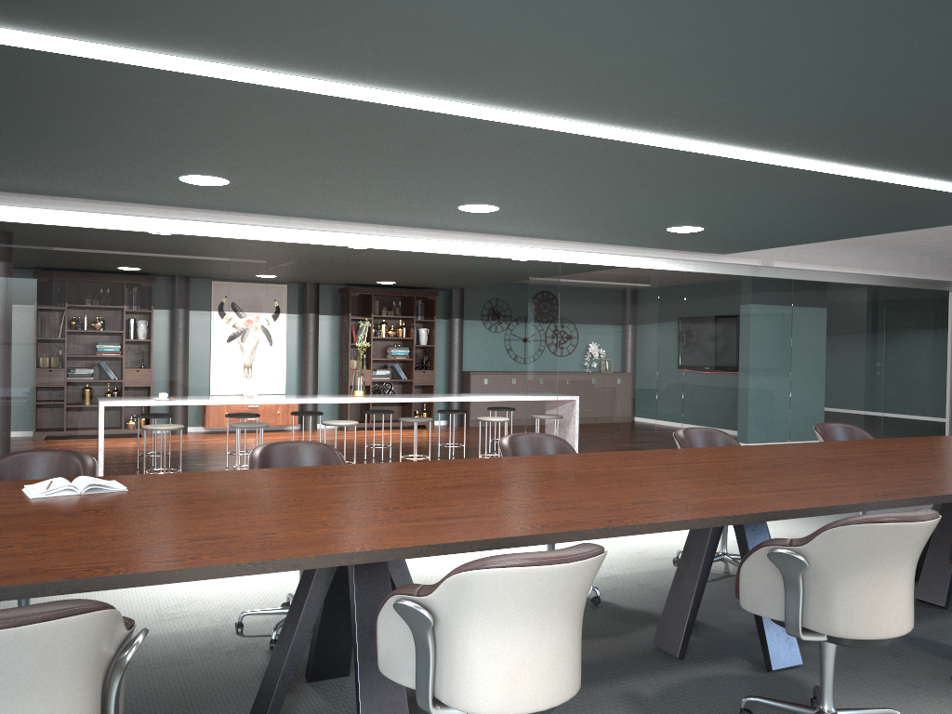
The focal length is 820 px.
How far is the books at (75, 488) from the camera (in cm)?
267.5
